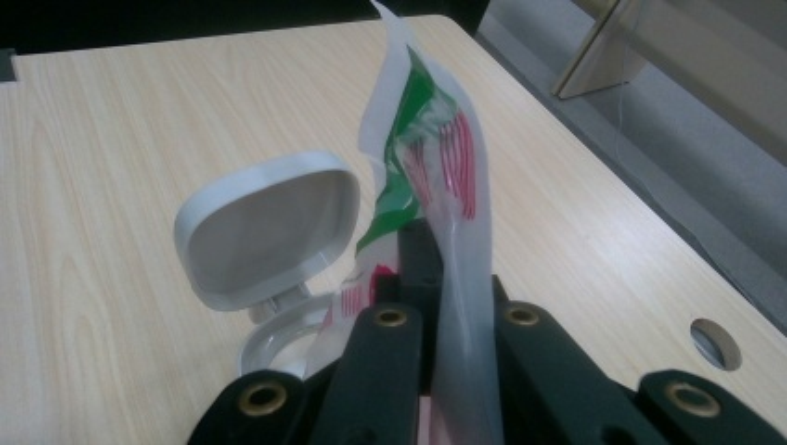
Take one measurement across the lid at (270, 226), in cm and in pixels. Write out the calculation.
Physical size ≈ 7.3 cm
Endpoints: (182, 264), (356, 190)
Apparent size = √((356 − 182)² + (264 − 190)²) = 189 px
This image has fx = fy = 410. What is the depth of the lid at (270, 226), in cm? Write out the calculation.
Depth = focal length × physical size ÷ apparent size = 410 × 7.3 ÷ 189 = 15.8 cm
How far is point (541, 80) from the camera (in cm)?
174.7
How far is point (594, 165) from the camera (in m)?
0.484
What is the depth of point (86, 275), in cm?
27.6
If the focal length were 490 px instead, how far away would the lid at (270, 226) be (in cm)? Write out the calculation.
Depth = focal length × physical size ÷ apparent size = 490 × 7.3 ÷ 189 = 18.9 cm
